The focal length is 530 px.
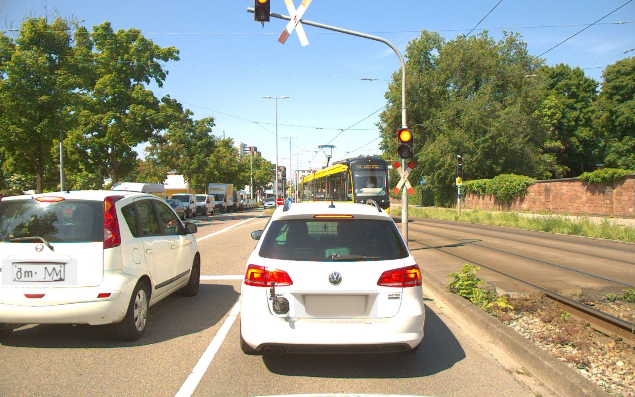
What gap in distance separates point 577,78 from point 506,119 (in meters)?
33.0

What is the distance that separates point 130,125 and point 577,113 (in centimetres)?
6710

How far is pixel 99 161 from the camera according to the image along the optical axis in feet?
115

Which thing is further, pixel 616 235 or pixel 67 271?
pixel 616 235

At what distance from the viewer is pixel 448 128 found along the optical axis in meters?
56.9

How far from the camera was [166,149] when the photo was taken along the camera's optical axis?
1799 inches

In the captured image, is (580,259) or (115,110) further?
(115,110)

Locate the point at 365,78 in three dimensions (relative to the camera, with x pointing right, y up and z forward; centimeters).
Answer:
(165, 432, 2079)

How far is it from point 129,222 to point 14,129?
63.3 ft

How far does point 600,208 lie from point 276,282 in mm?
26933

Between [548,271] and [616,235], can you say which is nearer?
[548,271]

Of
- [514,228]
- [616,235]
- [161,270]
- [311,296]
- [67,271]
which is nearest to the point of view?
[311,296]

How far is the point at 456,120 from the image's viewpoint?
178ft

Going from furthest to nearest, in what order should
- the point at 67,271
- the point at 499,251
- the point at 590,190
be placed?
the point at 590,190
the point at 499,251
the point at 67,271

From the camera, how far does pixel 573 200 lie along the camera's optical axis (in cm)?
2999

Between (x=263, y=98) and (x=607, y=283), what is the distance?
42.8 metres

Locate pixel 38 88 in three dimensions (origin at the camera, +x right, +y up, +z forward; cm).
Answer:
(-1325, 475, 2493)

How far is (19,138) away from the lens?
2201 cm

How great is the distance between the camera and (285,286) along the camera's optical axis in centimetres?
468

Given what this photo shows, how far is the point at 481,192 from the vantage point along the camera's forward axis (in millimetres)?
45232

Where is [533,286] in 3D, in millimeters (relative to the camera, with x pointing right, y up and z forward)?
(3171, -1311, 8015)

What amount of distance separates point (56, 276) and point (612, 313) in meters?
6.29

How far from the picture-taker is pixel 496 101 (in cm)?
5317
